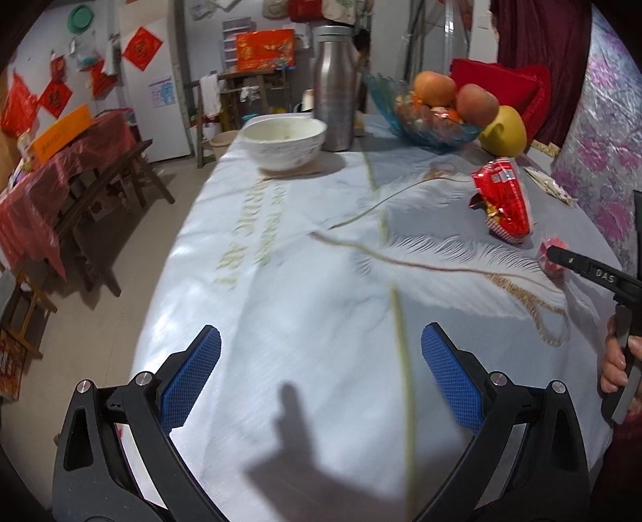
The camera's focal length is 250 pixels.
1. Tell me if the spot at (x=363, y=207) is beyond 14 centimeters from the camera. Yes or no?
Yes.
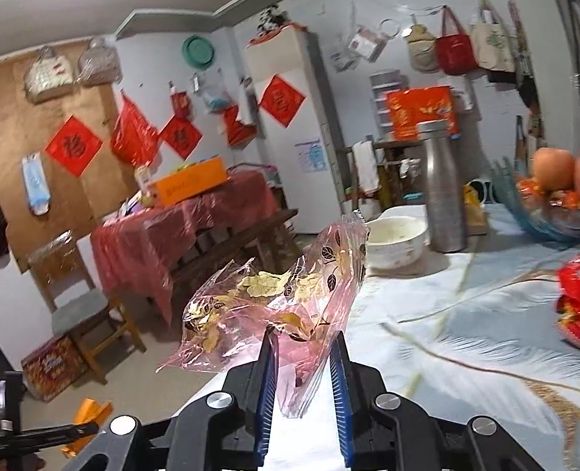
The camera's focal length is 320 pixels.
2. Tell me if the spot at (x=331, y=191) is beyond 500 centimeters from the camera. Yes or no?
No.
